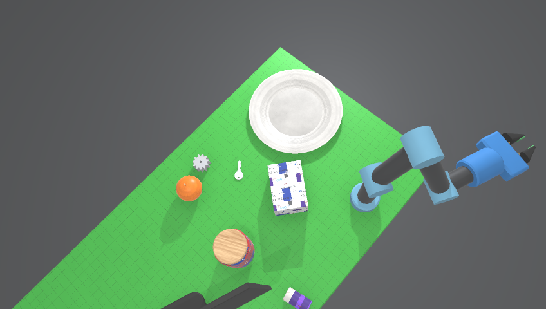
The jar at 233,248 appears at a camera distance of 32.6 in.
distance from the gear at 201,163 to the jar at 233,248 is roughly 11.0 in
The distance from the camera to the box at 288,188 is 36.4 in.
The direct distance between the plate at 295,111 and pixel 239,160 works out to 8.4 in.
The straight-line distance between the box at 288,188 and pixel 127,145 is 50.5 in.
The plate at 295,111 appears at a camera distance of 41.8 in.
Taking depth into account, pixel 513,131 and pixel 494,158 are 46.8 in apart.
